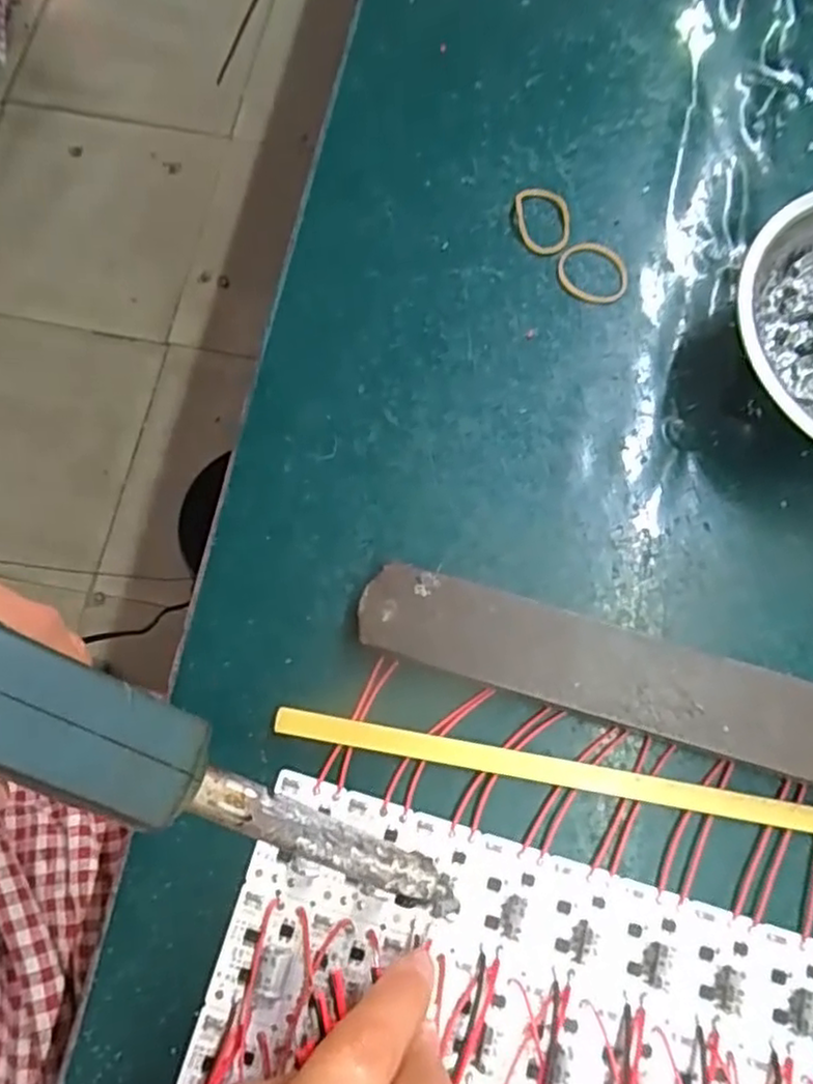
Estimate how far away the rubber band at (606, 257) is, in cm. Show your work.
Edges: (556, 273), (628, 274)
Physical size ≈ 3.2 cm
Apparent size = √((628 − 556)² + (274 − 273)²) = 72 px
Focal length ≈ 710 px
Distance = focal length × physical size ÷ apparent size = 710 × 3.2 ÷ 72 = 31.6 cm
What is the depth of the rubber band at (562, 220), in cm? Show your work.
Edges: (541, 188), (541, 257)
Physical size ≈ 3.1 cm
Apparent size = 257 − 188 = 69 px
Distance = focal length × physical size ÷ apparent size = 710 × 3.1 ÷ 69 = 31.9 cm
